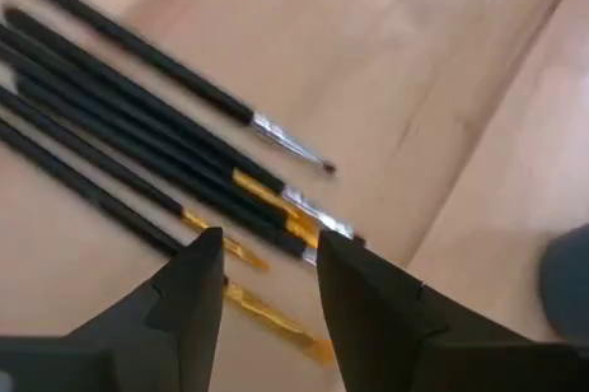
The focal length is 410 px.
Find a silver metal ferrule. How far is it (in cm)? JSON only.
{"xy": [290, 195], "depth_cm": 14.8}
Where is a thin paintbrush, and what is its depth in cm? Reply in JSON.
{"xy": [107, 204], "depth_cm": 12.5}
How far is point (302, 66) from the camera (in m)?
0.162
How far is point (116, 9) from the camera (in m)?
0.142
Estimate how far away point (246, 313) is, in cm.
13.5
